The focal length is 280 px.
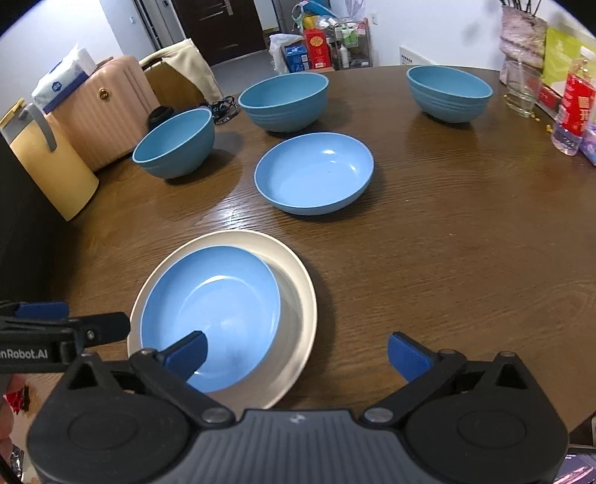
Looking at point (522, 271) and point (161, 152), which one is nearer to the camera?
point (522, 271)

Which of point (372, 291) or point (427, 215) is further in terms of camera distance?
point (427, 215)

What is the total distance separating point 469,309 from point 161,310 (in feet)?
1.01

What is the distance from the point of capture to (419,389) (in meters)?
0.07

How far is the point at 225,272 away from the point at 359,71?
23.89 inches

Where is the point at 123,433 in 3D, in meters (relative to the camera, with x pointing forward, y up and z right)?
(0.043, -0.034, -0.037)

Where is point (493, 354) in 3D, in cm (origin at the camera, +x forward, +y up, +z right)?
(19.7, -7.4, 17.5)

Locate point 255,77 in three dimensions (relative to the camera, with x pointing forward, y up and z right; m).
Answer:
(2.682, 2.305, -0.515)

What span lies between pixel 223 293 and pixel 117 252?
0.23 meters

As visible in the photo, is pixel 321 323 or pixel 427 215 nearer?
pixel 321 323

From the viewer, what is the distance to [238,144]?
1.447 feet

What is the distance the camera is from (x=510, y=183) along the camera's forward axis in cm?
28.8

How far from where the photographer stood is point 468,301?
22.8 cm

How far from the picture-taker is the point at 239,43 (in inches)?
129.27

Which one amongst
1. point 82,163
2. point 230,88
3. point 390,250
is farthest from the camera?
point 230,88

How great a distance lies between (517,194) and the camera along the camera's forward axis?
0.28 metres

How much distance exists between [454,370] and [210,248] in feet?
0.82

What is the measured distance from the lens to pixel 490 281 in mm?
232

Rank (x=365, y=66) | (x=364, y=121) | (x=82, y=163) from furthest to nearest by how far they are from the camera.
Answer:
1. (x=365, y=66)
2. (x=82, y=163)
3. (x=364, y=121)

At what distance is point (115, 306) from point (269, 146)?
335 mm

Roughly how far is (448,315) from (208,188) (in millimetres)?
359

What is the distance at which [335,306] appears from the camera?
0.26 meters

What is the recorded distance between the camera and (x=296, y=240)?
0.997 ft
